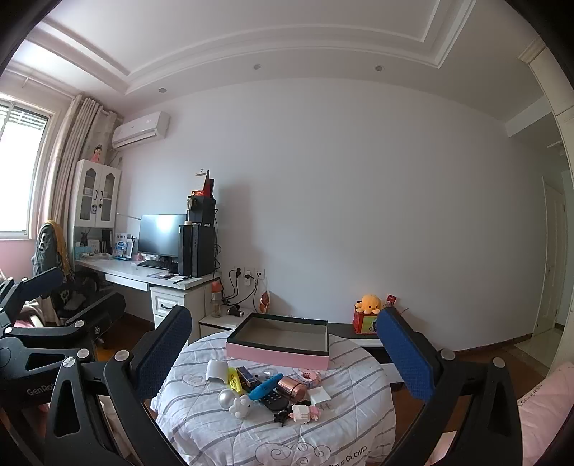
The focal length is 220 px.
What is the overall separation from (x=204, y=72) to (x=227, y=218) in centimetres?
146.3

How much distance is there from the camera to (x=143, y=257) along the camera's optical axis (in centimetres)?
187.1

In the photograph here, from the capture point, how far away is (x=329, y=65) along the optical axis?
56.06 inches

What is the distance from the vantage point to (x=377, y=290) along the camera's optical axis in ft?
5.21

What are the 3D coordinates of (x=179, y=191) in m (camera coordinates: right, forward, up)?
(-0.950, 1.855, 0.503)

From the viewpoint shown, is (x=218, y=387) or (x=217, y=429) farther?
(x=218, y=387)

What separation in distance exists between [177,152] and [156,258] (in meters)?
1.05

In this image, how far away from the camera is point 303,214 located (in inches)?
66.14

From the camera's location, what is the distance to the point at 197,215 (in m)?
1.51

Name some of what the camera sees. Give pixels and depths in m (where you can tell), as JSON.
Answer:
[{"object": "yellow marker", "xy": [234, 379], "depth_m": 0.426}, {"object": "shallow pink box", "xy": [278, 344]}, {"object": "black remote", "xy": [274, 400], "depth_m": 0.367}, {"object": "copper cylinder", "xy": [291, 388], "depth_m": 0.389}, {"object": "quilt-covered table", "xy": [222, 430], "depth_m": 0.277}, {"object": "silver ball", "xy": [227, 398], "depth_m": 0.337}]

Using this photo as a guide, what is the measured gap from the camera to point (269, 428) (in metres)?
0.30

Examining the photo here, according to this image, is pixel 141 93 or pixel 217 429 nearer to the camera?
pixel 217 429

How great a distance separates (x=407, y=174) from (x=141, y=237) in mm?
2391

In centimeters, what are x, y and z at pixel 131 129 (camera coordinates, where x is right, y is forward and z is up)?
(-168.6, 179.6, 130.3)

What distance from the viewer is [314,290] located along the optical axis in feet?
5.46

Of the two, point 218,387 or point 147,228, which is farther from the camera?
point 147,228

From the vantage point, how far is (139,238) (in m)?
1.74

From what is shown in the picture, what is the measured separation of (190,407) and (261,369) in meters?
0.23
